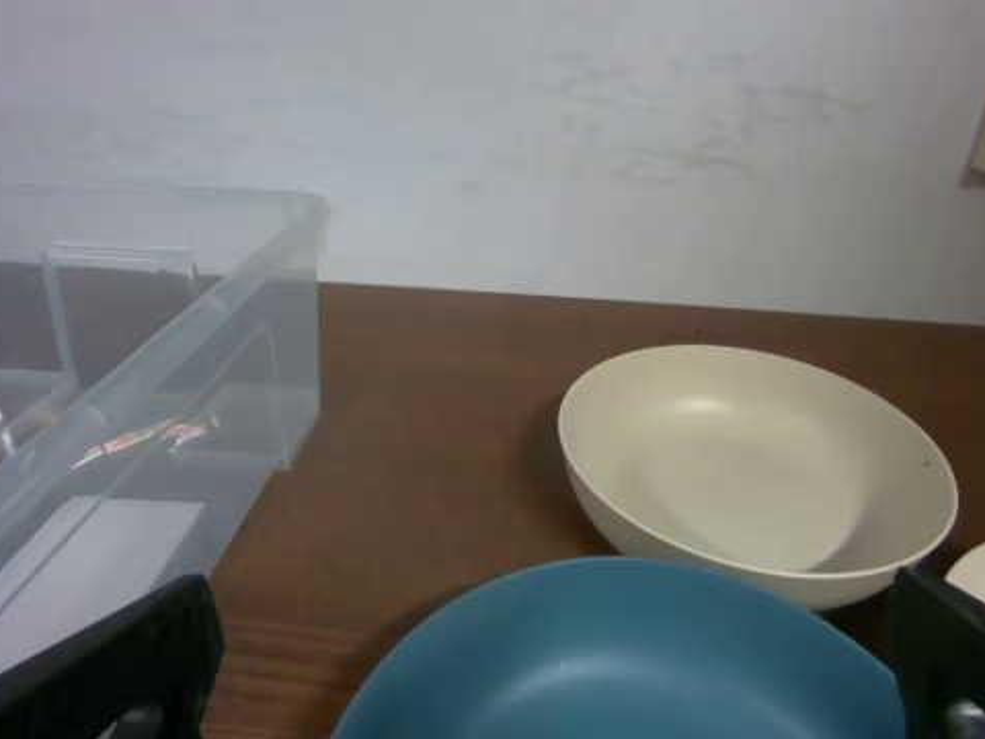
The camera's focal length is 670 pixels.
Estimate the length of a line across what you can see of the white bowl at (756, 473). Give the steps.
Physical span ≈ 19.3 cm
Opposite edges: (560, 412), (950, 527)
Span in the image = sqrt((950 - 560)^2 + (527 - 412)^2) = 407 px
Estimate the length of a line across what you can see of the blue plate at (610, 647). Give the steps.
Physical span ≈ 16.8 cm
Opposite edges: (395, 648), (862, 648)
Span in the image = 862 - 395 = 467 px
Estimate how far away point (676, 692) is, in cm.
26.0
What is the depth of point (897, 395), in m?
0.496
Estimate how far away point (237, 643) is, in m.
0.283
